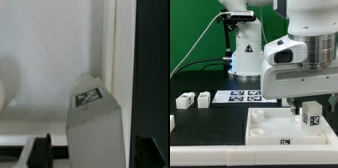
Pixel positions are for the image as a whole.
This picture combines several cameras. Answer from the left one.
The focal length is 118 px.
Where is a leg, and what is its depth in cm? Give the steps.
Pixel: (96, 124)
Opposite edges: (66, 124), (121, 119)
Span in pixels = sqrt((121 - 66)^2 + (124 - 119)^2) = 55 px
Physical span ≈ 3.1 cm
Distance from the camera = focal length * physical span / span in pixels = 118 * 3.1 / 55 = 6.7 cm
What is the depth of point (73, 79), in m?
0.145
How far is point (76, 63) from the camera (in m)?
0.143
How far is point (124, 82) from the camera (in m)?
0.125
